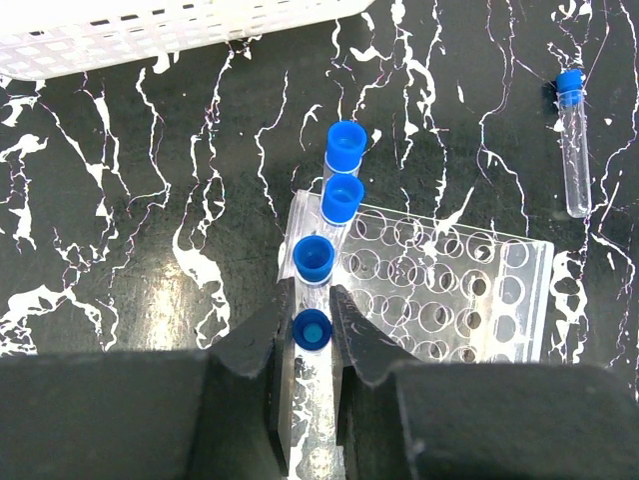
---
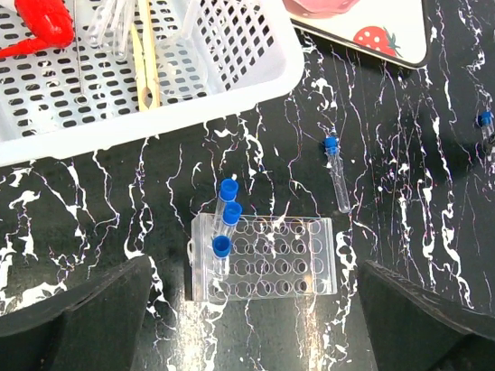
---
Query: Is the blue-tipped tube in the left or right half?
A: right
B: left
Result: A
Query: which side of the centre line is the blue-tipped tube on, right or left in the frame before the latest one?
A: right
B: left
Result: A
